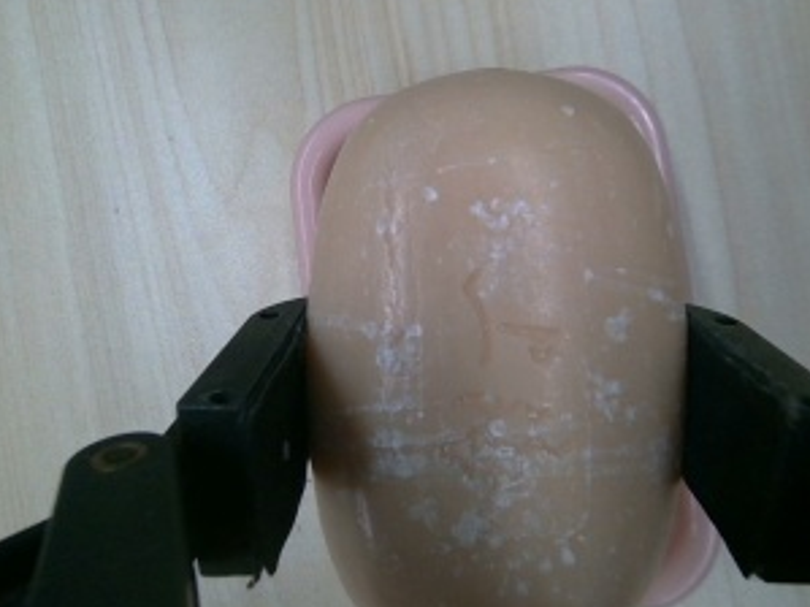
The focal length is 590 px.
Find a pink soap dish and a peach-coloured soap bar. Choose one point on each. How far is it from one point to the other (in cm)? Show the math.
Pink soap dish: at (692, 548), depth ≈ 12.7 cm
Peach-coloured soap bar: at (499, 288), depth ≈ 6.9 cm
Gap across the image ≈ 7.4 cm
Depth gap = 12.7 - 6.9 = 5.8 cm
Straight-line distance = sqrt(gap across the image^2 + depth gap^2) = sqrt(7.4^2 + 5.8^2) = 9.4 cm
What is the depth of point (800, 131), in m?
0.160
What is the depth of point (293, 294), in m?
0.165
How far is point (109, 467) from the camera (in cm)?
6.2
